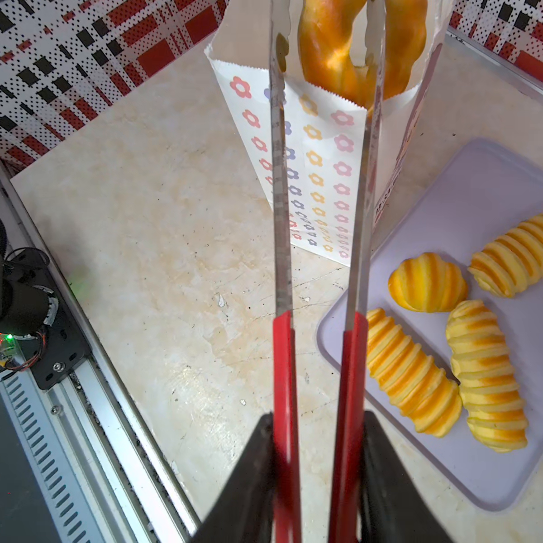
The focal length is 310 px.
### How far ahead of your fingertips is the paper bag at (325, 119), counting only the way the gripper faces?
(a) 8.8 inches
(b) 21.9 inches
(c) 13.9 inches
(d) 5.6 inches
d

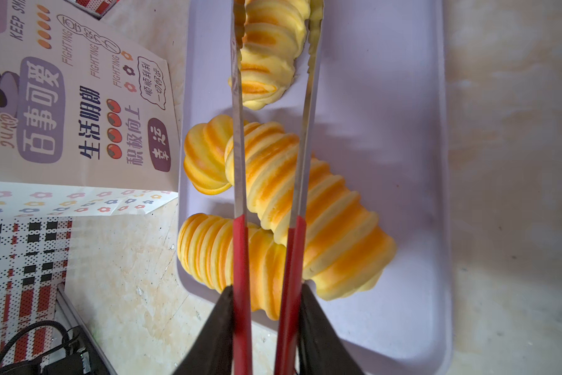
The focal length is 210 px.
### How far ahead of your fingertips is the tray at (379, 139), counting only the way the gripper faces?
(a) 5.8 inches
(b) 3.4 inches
b

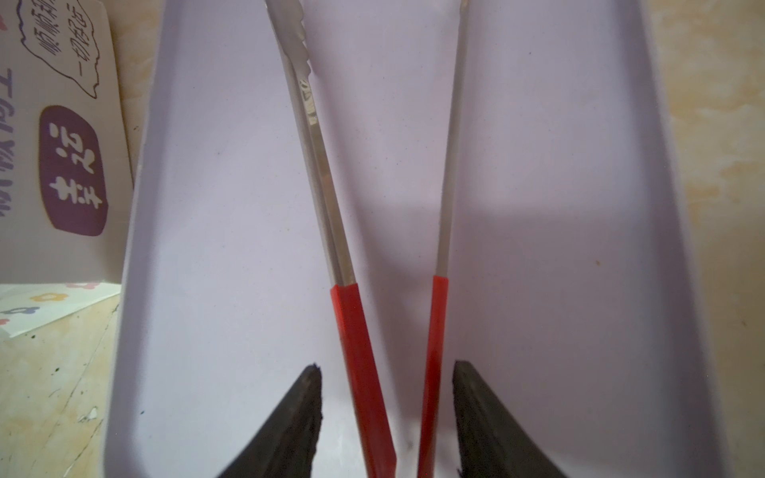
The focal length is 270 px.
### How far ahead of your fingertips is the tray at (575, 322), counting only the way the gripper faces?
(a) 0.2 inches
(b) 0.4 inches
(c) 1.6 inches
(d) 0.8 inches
d

